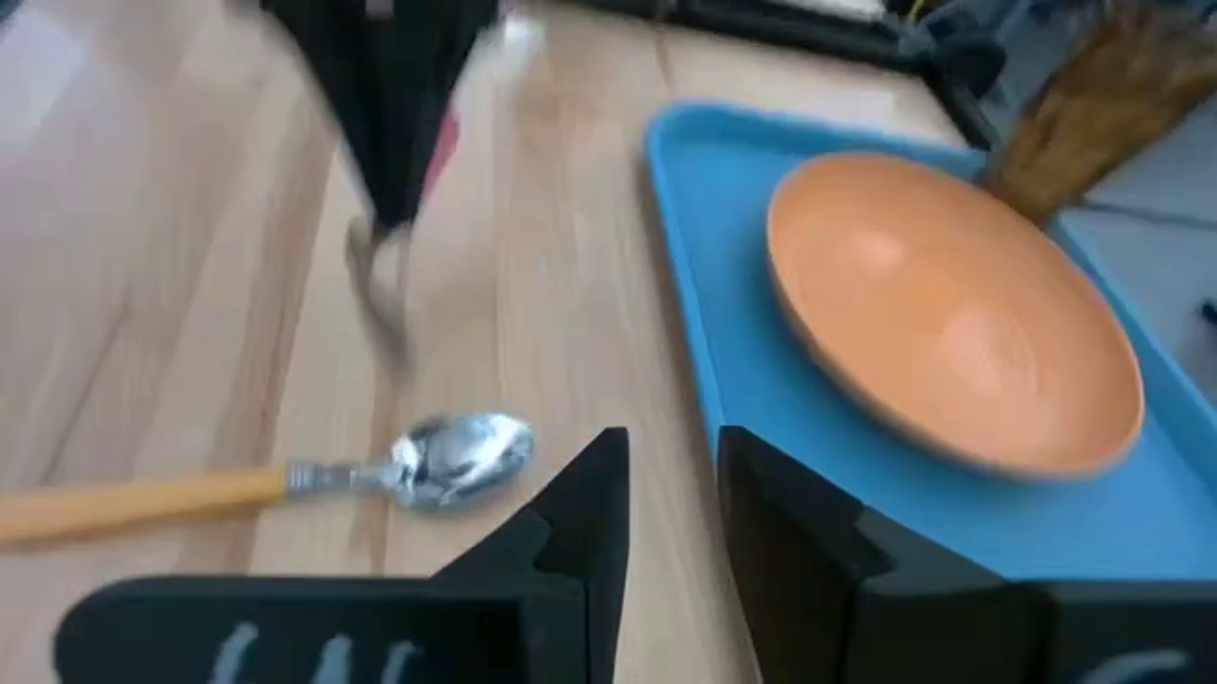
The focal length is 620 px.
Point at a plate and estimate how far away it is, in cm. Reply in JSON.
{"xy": [947, 314], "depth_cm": 39.4}
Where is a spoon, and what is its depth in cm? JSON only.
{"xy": [459, 456], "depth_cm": 24.6}
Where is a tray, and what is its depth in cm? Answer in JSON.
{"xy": [1122, 525], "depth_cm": 33.3}
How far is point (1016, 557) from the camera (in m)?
0.30
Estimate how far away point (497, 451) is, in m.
0.25
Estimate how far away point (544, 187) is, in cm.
37.4
